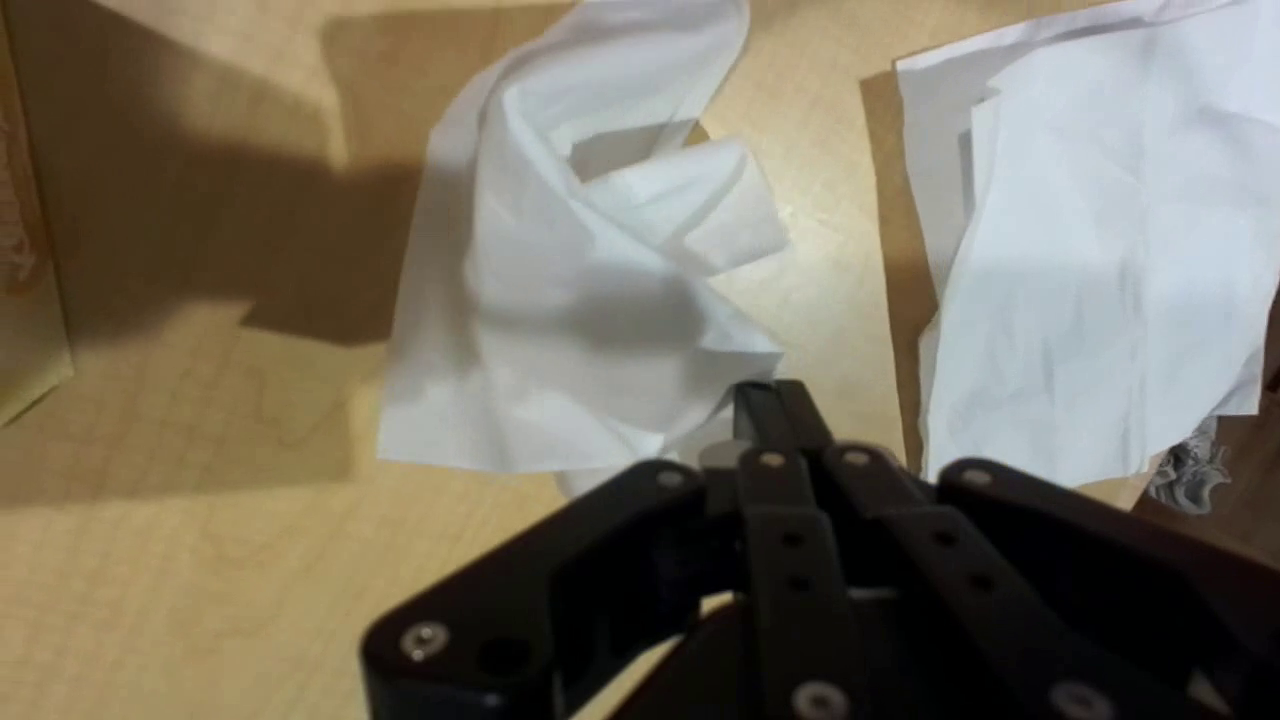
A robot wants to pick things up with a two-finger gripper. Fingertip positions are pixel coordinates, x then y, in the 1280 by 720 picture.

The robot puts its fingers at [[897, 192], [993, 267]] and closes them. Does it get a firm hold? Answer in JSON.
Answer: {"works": false, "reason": "slips"}

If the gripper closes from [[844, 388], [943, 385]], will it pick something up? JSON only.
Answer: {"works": false, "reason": "slips"}

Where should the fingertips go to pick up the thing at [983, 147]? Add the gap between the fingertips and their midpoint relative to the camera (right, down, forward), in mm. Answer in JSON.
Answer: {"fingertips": [[878, 219], [1024, 215]], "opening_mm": 62, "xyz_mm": [113, -53, 269]}

